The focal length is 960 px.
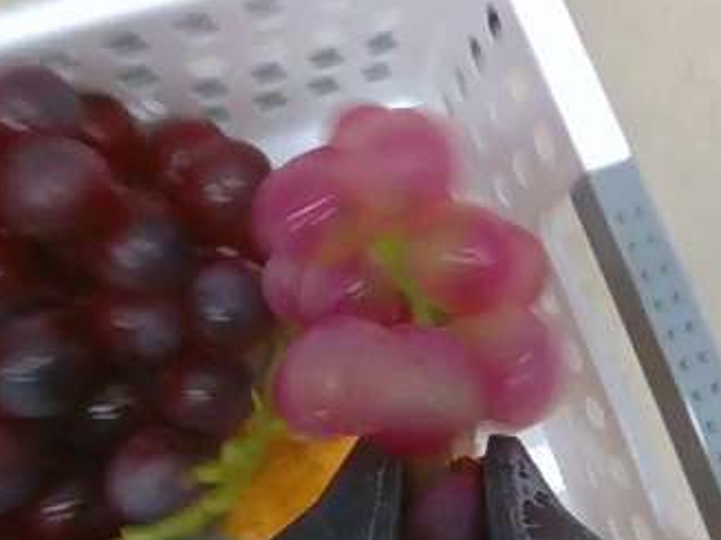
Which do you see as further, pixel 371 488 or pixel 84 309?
pixel 84 309

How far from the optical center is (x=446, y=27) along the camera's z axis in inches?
9.11

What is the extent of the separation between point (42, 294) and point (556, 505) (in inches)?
4.71

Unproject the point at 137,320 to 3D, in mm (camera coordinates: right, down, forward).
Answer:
(-41, 9, 188)

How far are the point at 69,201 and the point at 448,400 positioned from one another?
0.300 feet

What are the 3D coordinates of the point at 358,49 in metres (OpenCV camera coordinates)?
(0.000, -0.055, 0.237)

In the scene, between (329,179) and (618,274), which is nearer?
(329,179)

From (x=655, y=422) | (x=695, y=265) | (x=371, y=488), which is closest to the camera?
(x=371, y=488)

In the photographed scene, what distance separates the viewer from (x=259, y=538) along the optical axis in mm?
209

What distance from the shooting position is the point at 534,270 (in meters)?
0.139

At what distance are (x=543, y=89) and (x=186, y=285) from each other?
0.084 metres

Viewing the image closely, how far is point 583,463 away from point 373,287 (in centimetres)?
12.7

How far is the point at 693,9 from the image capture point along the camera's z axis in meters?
0.296

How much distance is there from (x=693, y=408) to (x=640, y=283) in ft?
0.089

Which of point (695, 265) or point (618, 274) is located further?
point (695, 265)

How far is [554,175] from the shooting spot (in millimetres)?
207

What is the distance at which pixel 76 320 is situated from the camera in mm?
191

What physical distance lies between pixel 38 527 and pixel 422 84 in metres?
0.144

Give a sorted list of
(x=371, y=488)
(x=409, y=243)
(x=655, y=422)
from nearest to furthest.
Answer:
1. (x=371, y=488)
2. (x=409, y=243)
3. (x=655, y=422)

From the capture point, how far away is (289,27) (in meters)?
0.219

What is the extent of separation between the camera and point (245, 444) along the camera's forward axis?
20.2 centimetres

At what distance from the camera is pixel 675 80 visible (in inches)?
11.41

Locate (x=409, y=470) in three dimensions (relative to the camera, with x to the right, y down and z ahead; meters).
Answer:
(0.006, 0.025, 0.122)
